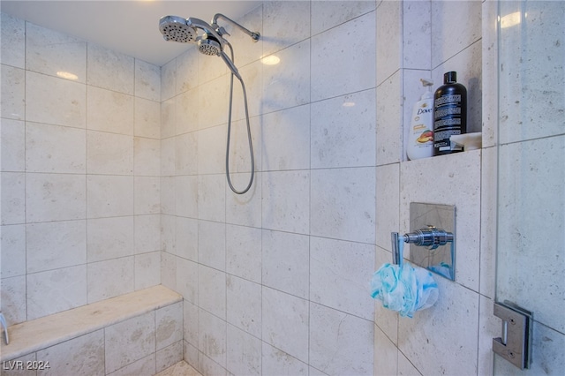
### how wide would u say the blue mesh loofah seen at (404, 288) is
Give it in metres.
0.150 metres.

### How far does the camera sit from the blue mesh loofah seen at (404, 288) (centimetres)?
64.4 centimetres.

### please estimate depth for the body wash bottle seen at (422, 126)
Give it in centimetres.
76.4 centimetres.

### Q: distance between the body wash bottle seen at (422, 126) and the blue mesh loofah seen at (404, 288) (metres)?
0.402 metres.

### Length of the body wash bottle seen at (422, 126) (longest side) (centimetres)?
20.1 centimetres.

